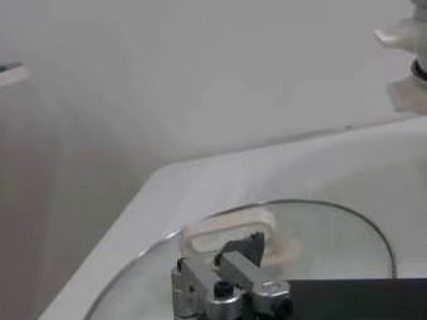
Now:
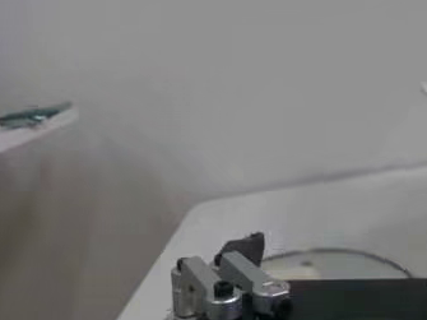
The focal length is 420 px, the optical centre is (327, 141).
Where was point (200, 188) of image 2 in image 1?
[163, 150]
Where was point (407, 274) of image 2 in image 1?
[363, 219]
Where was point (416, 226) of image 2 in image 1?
[375, 177]
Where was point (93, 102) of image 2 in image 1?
[47, 62]
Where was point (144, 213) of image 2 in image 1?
[106, 177]
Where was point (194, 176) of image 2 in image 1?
[156, 138]
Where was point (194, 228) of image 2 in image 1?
[156, 188]
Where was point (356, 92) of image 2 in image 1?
[318, 51]
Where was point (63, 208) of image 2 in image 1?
[19, 173]
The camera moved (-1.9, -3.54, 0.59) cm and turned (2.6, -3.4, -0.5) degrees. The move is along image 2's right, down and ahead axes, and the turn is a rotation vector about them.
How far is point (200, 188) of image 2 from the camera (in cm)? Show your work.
In image 1: (163, 150)
Lens distortion: small
With the camera's turn undone = (163, 150) rotated by (-2.6, 3.4, 0.5) degrees = (191, 167)
Parallax in y = 167 - 188 = -21 px
Pixels from centre = 167 - 141 = 26 px
Depth = (focal length * move down - pixels from centre * move ahead) / parallax = (420 * (-3.54) - 26 * 0.59) / (-21) = (-1486.8 - 15.34) / (-21) = -1502.14 / (-21) = 71.5 cm
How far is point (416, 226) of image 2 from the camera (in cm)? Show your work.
In image 1: (375, 177)
Lens distortion: small
With the camera's turn undone = (375, 177) rotated by (-2.6, 3.4, 0.5) degrees = (400, 197)
Parallax in y = 197 - 226 = -29 px
Pixels from centre = 197 - 141 = 56 px
Depth = (focal length * move down - pixels from centre * move ahead) / parallax = (420 * (-3.54) - 56 * 0.59) / (-29) = (-1486.8 - 33.04) / (-29) = -1519.84 / (-29) = 52.4 cm
